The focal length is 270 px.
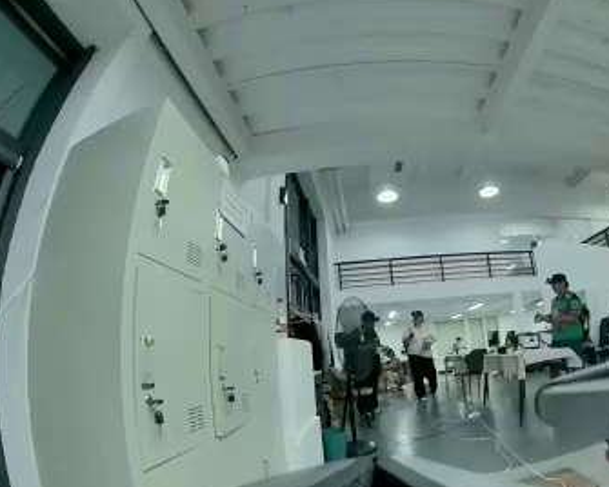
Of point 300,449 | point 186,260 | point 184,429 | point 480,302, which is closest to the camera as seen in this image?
point 184,429

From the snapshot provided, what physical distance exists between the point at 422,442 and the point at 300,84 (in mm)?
3108

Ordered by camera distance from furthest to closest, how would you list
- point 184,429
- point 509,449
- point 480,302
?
point 480,302 → point 509,449 → point 184,429

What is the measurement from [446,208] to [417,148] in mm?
3773

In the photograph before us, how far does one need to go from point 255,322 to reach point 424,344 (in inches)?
151.40

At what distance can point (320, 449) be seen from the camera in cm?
140.6

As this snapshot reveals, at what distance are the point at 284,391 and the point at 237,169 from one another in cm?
175.1

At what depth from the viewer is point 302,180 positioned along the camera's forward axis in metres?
5.723

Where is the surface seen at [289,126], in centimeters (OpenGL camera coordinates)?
(-13.3, 93.1, -223.3)

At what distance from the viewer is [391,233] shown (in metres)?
5.654

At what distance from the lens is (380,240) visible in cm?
565.5

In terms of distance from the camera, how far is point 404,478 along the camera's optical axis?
0.066 m

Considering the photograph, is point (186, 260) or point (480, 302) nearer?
point (186, 260)

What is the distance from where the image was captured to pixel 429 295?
193.95 inches

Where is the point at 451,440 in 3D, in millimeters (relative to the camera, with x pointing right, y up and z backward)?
(1292, -1758, -1802)

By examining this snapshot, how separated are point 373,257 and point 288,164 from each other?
3745mm

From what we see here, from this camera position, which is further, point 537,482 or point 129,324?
point 537,482

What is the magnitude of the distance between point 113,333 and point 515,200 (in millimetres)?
6638

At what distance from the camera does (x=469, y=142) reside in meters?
1.919

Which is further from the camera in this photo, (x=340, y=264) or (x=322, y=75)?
(x=340, y=264)

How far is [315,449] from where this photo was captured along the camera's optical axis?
1.308 m

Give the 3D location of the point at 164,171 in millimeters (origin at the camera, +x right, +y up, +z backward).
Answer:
(-363, 195, -724)

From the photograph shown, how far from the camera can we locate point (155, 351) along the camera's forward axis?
0.565 meters
